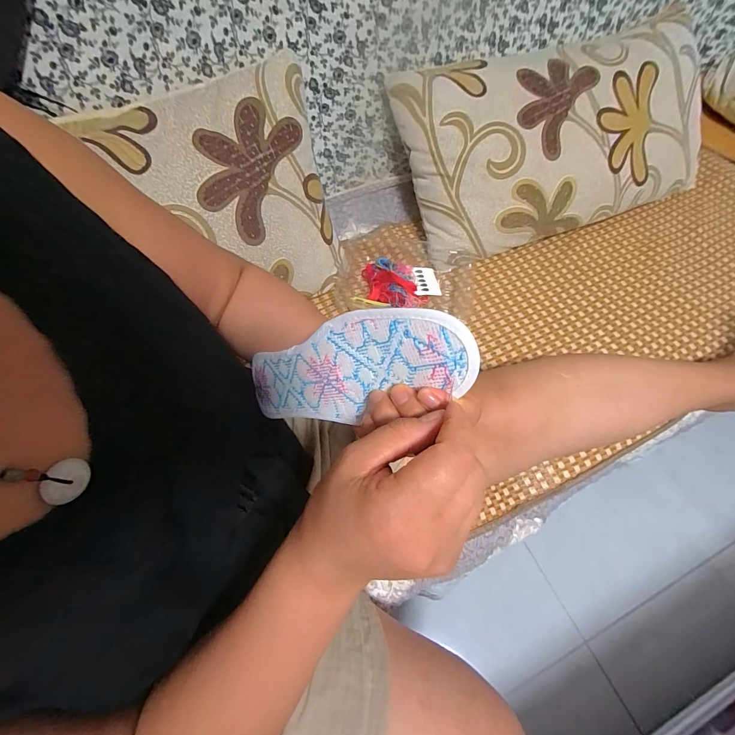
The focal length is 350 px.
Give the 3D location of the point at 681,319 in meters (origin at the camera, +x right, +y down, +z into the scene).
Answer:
(0.554, -0.084, 0.621)

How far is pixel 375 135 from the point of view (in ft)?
2.193

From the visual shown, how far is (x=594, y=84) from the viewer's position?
626 mm

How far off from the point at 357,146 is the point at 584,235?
1.606 ft

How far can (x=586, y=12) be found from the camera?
69.9cm

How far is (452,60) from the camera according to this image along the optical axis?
647 mm

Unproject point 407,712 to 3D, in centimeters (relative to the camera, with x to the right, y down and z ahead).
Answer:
(3.9, 33.5, 34.2)

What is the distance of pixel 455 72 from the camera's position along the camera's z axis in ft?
1.963

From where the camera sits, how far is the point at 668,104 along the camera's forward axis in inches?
26.15

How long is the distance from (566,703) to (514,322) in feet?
2.653

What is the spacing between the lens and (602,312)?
63.0cm

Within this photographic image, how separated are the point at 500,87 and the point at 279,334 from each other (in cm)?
59.8

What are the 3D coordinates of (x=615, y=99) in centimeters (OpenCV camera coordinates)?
(44.7, -48.4, 63.5)

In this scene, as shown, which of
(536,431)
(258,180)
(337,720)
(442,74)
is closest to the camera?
(337,720)

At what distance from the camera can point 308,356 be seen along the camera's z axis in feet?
0.919

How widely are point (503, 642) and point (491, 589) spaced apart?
0.321 ft

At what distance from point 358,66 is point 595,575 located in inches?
45.79

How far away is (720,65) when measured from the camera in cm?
87.1

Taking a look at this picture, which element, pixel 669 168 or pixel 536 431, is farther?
pixel 669 168

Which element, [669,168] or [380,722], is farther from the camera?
[669,168]

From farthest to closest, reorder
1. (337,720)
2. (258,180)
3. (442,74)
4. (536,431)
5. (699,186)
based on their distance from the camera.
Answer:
(699,186)
(442,74)
(258,180)
(536,431)
(337,720)

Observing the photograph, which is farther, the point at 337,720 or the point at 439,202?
the point at 439,202

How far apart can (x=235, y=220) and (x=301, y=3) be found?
1.144 feet
